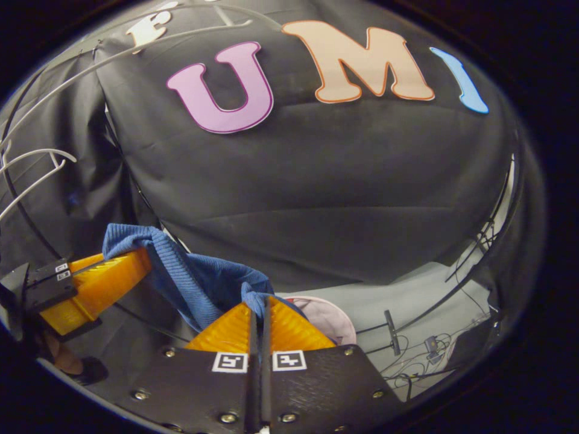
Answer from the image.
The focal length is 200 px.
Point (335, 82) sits 339 mm from the camera.
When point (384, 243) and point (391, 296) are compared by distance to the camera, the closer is point (384, 243).
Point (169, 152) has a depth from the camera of 512 mm.
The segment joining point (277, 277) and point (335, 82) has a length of 881 mm.
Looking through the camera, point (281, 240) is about 699 mm away.
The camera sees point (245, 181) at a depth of 557 mm.
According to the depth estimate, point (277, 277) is 874 mm from the camera.
